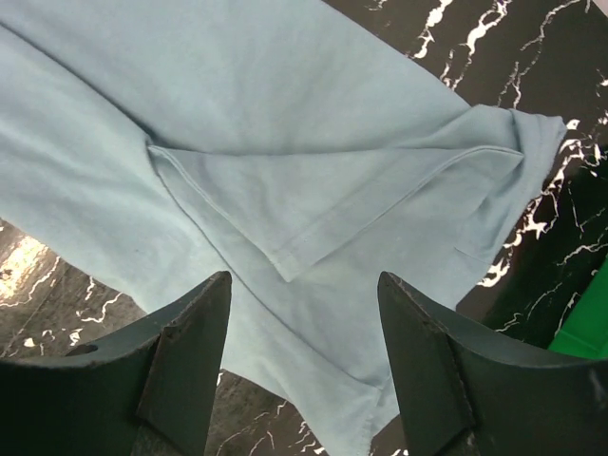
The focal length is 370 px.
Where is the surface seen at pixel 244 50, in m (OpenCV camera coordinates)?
(-0.040, -0.115, 0.234)

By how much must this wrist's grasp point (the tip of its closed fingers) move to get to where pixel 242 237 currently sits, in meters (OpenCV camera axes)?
(-0.040, -0.016, 0.092)

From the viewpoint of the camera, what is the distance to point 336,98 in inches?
9.93

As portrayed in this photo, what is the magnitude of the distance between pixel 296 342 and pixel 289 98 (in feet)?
0.54

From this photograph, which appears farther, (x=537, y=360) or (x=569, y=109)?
(x=569, y=109)

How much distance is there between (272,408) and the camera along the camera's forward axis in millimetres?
289

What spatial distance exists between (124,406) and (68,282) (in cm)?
23.1

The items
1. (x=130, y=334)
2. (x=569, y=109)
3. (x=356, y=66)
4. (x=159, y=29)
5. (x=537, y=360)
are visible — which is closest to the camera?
(x=537, y=360)

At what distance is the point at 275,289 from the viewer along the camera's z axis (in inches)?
10.06

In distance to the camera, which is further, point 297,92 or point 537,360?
point 297,92

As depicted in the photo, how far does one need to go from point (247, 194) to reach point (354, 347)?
138mm

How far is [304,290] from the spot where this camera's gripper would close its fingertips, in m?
0.11

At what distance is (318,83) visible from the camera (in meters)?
0.25

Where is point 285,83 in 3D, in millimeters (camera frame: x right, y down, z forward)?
(-15, -97, 241)

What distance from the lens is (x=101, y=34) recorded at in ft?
0.73

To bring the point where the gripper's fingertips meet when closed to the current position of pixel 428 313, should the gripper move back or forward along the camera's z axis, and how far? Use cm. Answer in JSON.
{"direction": "back", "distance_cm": 5.0}

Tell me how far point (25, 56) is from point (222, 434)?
289 mm

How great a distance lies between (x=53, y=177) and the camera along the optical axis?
236mm

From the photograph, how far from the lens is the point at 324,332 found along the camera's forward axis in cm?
27.0

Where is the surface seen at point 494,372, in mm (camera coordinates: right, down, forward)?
(30, 23, 59)

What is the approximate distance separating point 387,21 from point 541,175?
15.1cm

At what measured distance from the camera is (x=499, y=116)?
0.842 ft

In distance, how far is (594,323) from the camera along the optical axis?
28.5 cm

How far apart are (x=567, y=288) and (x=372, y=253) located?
7.12 inches

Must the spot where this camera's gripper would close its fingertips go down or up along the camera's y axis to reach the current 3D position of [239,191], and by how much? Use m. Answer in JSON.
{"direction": "up", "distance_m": 0.045}

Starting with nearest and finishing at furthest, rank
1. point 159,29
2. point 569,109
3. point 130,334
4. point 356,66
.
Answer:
1. point 130,334
2. point 159,29
3. point 356,66
4. point 569,109
